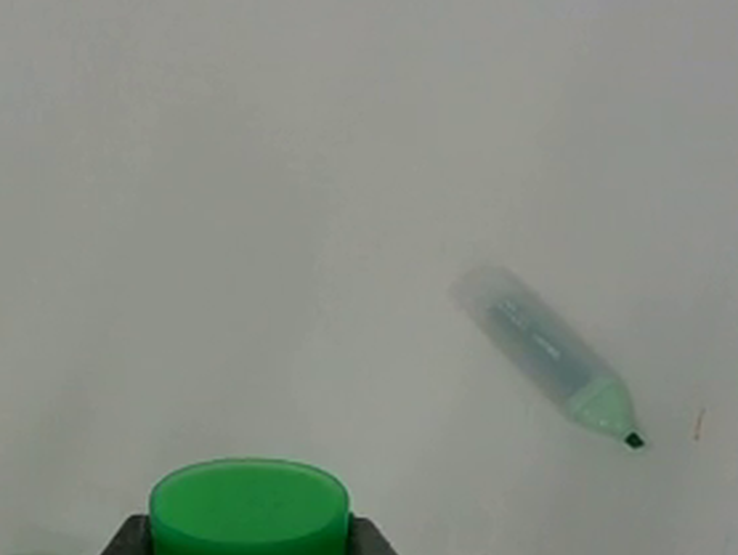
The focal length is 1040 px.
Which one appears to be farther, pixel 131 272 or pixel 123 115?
pixel 123 115

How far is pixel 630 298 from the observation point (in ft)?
1.450

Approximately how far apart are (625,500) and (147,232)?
0.924 ft

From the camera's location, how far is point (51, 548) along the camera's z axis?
1.593 ft

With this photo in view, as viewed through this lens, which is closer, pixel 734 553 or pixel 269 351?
pixel 734 553

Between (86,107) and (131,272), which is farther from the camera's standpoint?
(86,107)

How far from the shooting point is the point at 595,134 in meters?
0.481

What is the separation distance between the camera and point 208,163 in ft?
1.818

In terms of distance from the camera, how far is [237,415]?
18.98 inches

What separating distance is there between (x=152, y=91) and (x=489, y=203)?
218 millimetres

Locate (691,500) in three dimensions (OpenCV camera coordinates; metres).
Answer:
(0.121, 0.085, 0.398)

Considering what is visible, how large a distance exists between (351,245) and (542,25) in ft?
0.451

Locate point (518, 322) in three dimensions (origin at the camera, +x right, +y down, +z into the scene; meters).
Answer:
(0.062, 0.020, 0.446)

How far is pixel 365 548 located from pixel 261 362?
0.364m

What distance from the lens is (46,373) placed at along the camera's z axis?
0.534m

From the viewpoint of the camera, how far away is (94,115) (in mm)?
600

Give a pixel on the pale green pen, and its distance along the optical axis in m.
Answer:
(545,354), 0.434 m

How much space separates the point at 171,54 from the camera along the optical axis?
23.55 inches
